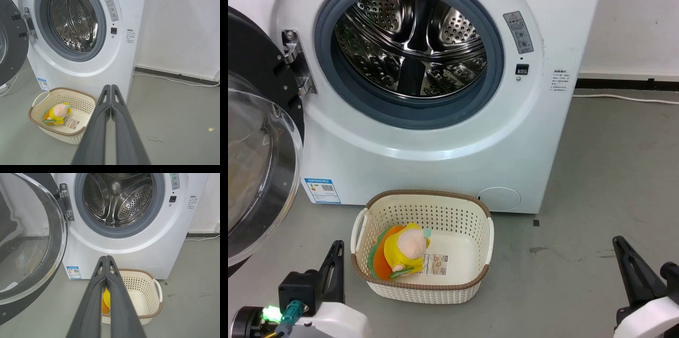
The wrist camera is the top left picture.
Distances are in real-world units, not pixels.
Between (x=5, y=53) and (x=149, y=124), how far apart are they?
0.810 m

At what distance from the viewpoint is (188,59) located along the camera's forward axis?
898mm

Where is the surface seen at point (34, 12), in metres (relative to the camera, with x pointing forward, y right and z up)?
(0.486, -0.343, 0.316)

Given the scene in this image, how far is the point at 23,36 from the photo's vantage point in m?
0.507

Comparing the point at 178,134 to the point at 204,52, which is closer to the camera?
the point at 178,134

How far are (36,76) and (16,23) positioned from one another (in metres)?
0.340

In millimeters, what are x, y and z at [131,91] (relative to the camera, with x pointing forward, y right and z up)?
(874, 166, -73)

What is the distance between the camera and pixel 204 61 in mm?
868

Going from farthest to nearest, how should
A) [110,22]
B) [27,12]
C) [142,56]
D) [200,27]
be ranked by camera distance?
1. [142,56]
2. [200,27]
3. [27,12]
4. [110,22]

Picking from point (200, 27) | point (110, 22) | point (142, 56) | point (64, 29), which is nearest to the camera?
point (110, 22)

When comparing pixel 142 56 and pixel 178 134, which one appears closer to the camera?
pixel 178 134

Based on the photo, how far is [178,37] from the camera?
0.828m

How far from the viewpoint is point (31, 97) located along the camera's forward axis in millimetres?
795

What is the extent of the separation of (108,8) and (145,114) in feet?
2.008

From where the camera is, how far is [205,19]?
71.5cm

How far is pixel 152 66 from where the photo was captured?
1027mm

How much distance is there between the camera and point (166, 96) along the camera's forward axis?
0.850 metres

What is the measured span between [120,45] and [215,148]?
2.311 feet

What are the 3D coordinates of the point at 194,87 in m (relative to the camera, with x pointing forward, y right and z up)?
(0.933, 0.705, -0.043)

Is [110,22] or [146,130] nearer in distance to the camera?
[110,22]

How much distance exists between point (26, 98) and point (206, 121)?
3.922 ft

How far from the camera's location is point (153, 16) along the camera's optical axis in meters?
0.802

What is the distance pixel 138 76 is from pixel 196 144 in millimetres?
640
